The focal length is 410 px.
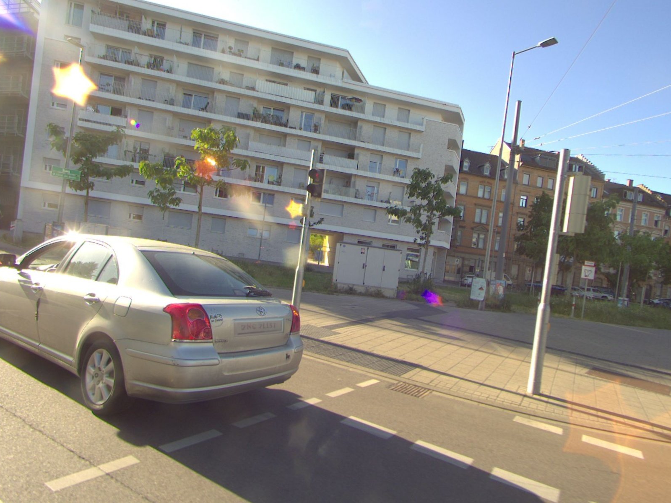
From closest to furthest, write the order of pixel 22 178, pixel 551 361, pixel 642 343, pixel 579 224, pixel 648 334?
pixel 579 224, pixel 551 361, pixel 642 343, pixel 648 334, pixel 22 178

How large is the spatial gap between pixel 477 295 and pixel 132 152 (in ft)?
113

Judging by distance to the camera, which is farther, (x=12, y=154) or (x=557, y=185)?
(x=12, y=154)

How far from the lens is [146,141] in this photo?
38.8 meters

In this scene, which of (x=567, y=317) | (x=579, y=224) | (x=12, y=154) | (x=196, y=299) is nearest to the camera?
(x=196, y=299)

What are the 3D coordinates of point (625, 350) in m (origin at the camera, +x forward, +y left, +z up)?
(11.04, -7.92, -2.60)

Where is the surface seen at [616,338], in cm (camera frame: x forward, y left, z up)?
(1335, -925, -277)

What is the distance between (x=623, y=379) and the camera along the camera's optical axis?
24.9 feet

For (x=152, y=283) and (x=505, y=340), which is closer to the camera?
(x=152, y=283)

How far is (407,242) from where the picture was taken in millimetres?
43593

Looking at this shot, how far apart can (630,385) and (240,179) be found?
37.2 m

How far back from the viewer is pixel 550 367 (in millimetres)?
7842

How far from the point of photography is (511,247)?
63220mm

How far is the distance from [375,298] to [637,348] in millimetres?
8334

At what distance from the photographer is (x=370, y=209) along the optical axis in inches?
1689

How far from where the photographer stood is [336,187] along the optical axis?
41.6m

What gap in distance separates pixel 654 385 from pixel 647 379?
1.43ft

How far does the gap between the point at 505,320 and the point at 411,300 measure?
146 inches

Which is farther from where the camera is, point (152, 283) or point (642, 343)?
point (642, 343)

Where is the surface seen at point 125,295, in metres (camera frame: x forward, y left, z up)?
(4.23, 2.12, -0.43)

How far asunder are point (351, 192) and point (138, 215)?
2050cm

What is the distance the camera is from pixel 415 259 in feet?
164

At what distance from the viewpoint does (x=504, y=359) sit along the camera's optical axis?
26.5ft
